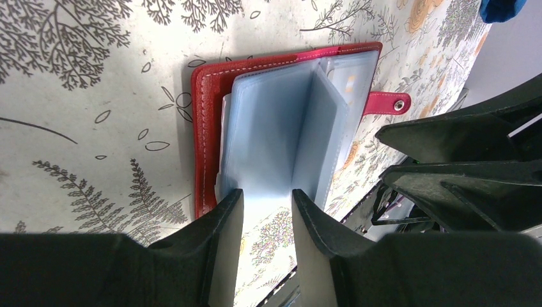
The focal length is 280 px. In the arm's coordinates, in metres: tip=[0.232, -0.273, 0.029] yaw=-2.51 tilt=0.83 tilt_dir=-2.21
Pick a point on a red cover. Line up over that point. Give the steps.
Red cover: at (213, 76)
Going straight down, the gripper lands at: (255, 182)
Gap right in the image ≈ -0.017 m
Gap up in the image ≈ 0.065 m
Image right, in the arm's axes = (cos(yaw), sin(yaw)) = (cos(-2.51), sin(-2.51)) = (-0.807, -0.590)
Image up, in the arm's axes = (-sin(yaw), cos(yaw)) = (0.590, -0.807)
Move = gap right · image right + gap up · image up = -0.017 · (-0.807, -0.590) + 0.065 · (0.590, -0.807) = (0.052, -0.042) m
Goal = tip + move = (0.232, -0.273) + (0.052, -0.042) = (0.284, -0.315) m
Length of the move = √(0.052² + (-0.042)²) = 0.067 m
Lined up before the move (within 0.02 m)? 0.067 ≥ 0.02, so no
